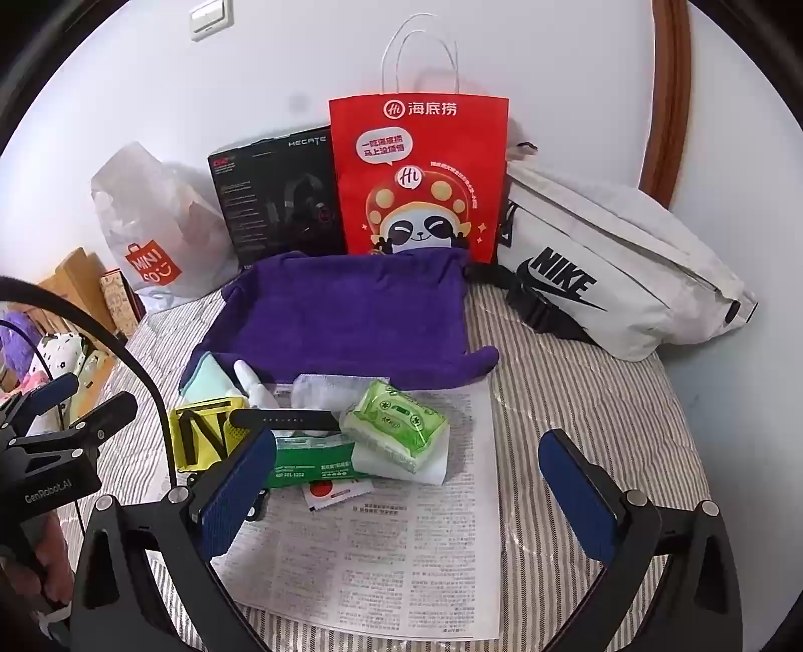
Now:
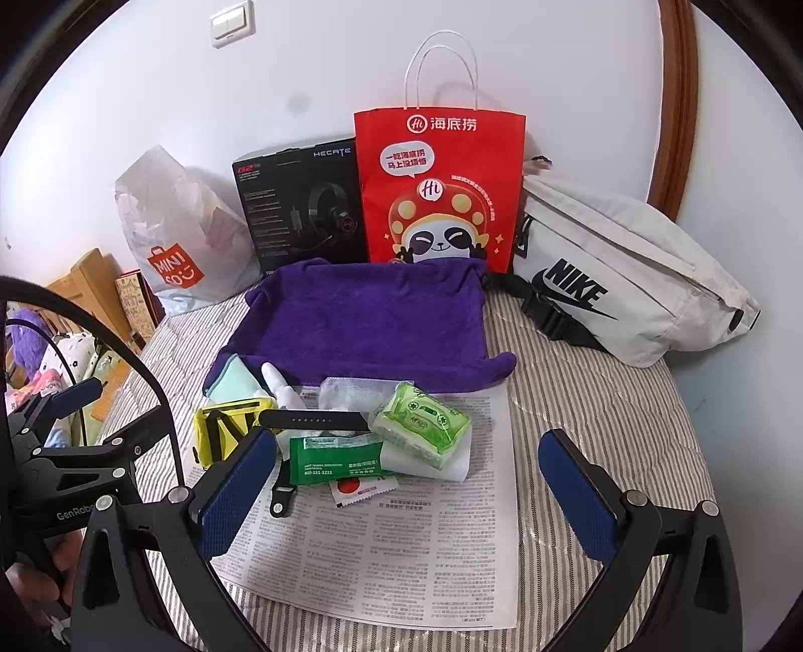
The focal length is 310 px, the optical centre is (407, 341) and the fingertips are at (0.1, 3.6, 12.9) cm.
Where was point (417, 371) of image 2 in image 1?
[395, 367]
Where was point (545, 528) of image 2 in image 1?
[529, 533]
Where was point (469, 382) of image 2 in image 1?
[448, 378]
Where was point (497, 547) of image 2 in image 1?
[477, 554]
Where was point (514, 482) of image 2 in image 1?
[496, 485]
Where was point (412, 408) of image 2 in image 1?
[384, 408]
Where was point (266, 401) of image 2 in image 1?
[237, 400]
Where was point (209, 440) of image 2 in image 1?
[182, 440]
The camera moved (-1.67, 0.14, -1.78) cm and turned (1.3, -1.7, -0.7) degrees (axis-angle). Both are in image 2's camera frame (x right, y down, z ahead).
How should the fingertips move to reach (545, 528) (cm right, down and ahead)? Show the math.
Same point in image 1: (529, 533)
Lens distortion: too large to triangulate
Estimated depth: about 22.5 cm
Right of the camera: about 12.7 cm
Down from the camera: about 17.2 cm
Offset = (right, down, depth) - fingertips = (12.7, 17.2, 22.5) - (0.1, 3.6, 12.9) = (12.6, 13.6, 9.6) cm
Would the fingertips close on that exact spot? no
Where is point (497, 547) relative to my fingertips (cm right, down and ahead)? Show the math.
Same point in image 1: (477, 554)
Lens distortion: significant, but it mostly cancels in the depth
Without the rotation = (477, 554) rotated by (-1.3, 1.7, 0.7) degrees = (485, 567)
Parallax in y = 567 - 547 = 20 px
Pixels from centre = 567 - 341 = 226 px
Depth = (focal length * move down - pixels from centre * move ahead) / parallax = (310 * 0.14 - 226 * (-1.78)) / 20 = (43.4 - (-402.28)) / 20 = 445.68 / 20 = 22.3 cm
Right of the camera: about 8.0 cm
Down from the camera: about 18.5 cm
Offset = (right, down, depth) - fingertips = (8.0, 18.5, 22.3) - (0.1, 3.6, 12.9) = (7.9, 14.9, 9.4) cm
Would the fingertips close on that exact spot? no
